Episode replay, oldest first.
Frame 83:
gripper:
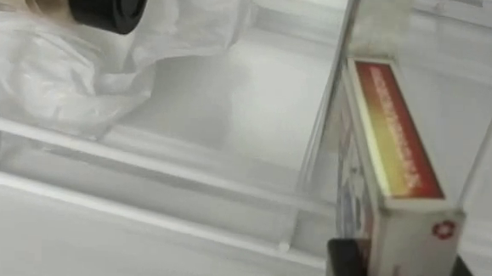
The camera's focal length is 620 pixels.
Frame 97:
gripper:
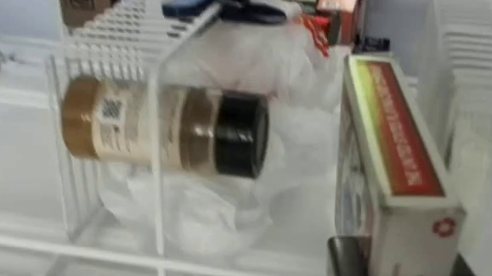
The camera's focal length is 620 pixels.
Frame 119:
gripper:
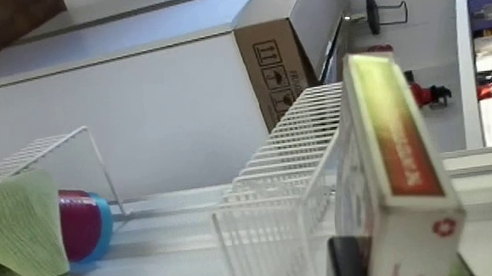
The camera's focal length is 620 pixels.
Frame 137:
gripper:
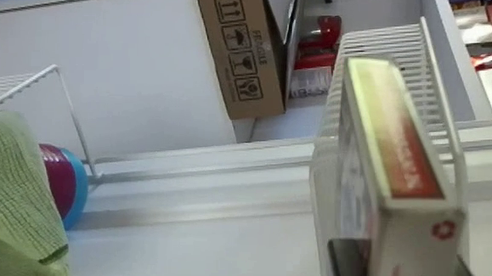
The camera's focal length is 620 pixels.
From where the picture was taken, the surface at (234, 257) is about 44.0 cm away.
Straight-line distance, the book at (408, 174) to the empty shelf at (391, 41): 31.1 cm.
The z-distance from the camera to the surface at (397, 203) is 12.8 cm.
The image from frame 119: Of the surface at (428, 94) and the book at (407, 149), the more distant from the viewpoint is the surface at (428, 94).
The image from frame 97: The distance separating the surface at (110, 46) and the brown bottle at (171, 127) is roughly 6.3 cm.
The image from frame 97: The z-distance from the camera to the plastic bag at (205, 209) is 32.2 cm.
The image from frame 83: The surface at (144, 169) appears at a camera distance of 28.7 cm.
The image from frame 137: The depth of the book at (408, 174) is 13.8 cm.
